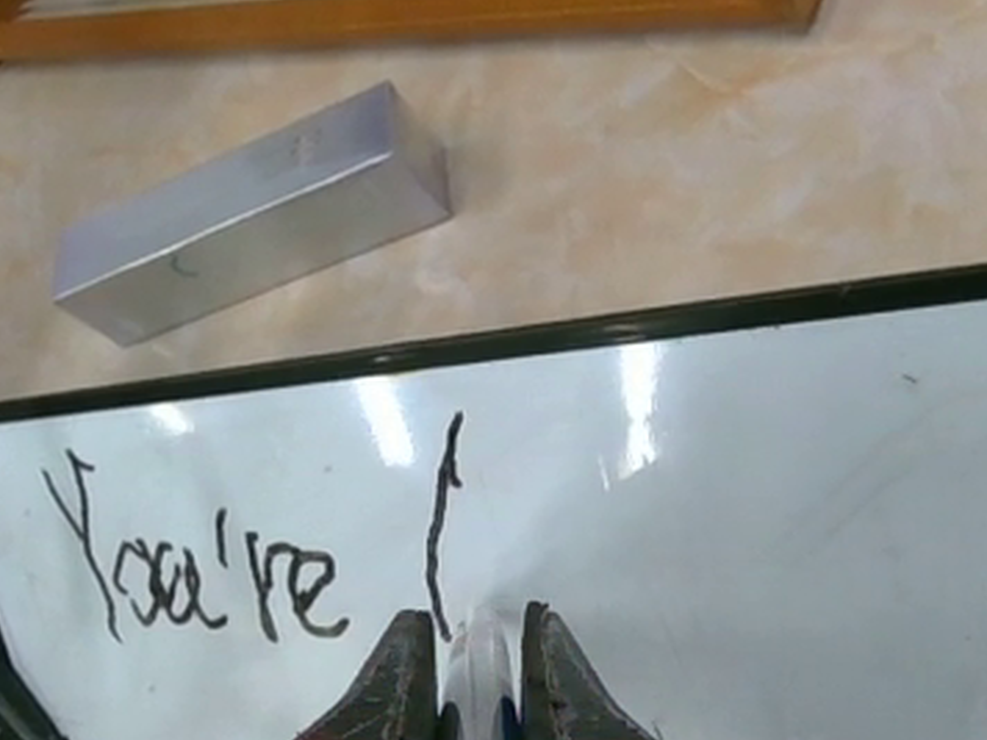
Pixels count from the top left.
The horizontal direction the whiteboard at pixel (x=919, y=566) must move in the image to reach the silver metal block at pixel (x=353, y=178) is left.
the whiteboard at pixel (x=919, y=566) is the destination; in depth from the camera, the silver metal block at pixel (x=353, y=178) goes closer
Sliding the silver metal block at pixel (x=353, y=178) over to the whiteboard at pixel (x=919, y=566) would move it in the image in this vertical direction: down.
